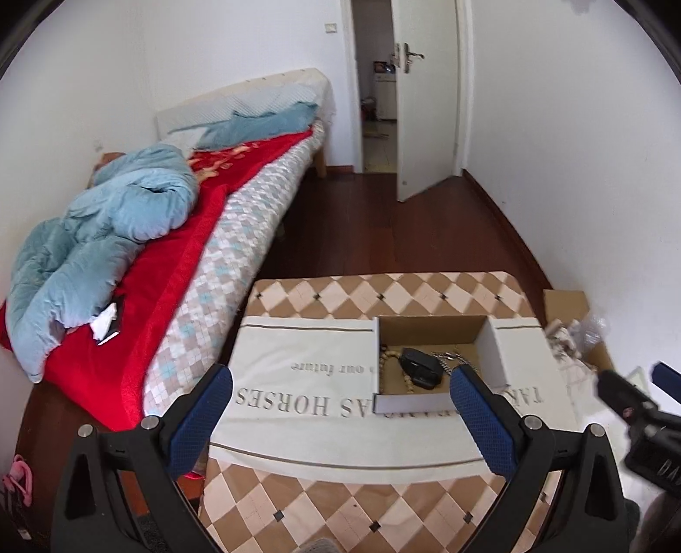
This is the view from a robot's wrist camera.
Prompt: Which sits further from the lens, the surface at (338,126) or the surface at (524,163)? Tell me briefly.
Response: The surface at (338,126) lies farther out.

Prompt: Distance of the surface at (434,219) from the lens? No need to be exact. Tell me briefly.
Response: The depth is 1554mm.

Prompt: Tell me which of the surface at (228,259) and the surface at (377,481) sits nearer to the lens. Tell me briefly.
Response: It's the surface at (377,481).

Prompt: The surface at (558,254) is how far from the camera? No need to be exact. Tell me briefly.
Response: Approximately 910mm.

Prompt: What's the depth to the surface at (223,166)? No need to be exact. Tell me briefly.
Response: The surface at (223,166) sits about 1194mm away.

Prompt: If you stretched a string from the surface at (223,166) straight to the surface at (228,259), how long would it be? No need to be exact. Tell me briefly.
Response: approx 847mm

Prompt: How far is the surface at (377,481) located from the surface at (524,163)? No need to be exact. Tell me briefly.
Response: roughly 1559mm

